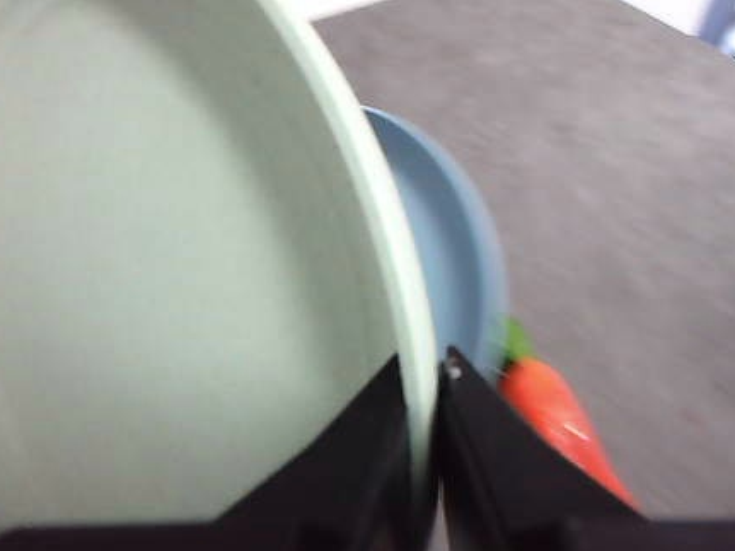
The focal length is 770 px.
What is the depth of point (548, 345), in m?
0.528
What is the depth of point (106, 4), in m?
0.164
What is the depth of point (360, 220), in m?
0.112
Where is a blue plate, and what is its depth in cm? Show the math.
Pixel: (451, 220)
Edges: (417, 128), (493, 379)
Apparent size = sqrt((493 - 417)^2 + (379 - 128)^2) = 262 px
Physical size: about 12.3 cm
Distance = focal length * physical size / apparent size = 770 * 12.3 / 262 = 36.1 cm
